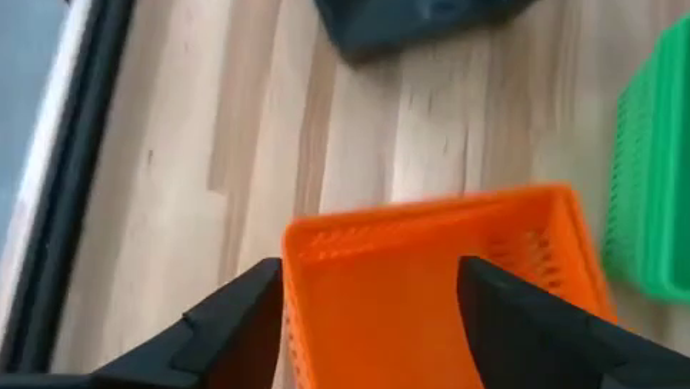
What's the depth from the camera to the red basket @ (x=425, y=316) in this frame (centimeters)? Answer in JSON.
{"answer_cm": 26.8}
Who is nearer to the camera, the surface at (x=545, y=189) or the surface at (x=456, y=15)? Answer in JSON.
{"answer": "surface at (x=545, y=189)"}
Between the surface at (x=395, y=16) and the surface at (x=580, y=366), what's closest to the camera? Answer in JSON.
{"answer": "surface at (x=580, y=366)"}
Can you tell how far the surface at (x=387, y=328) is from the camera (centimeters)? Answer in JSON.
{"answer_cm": 26.4}
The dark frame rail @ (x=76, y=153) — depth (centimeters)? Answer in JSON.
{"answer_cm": 27.0}
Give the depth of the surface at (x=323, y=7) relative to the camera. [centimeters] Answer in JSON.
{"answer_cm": 29.2}
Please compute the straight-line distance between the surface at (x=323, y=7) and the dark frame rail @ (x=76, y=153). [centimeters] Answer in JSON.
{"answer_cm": 17.5}
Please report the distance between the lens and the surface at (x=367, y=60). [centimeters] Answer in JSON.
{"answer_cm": 30.8}
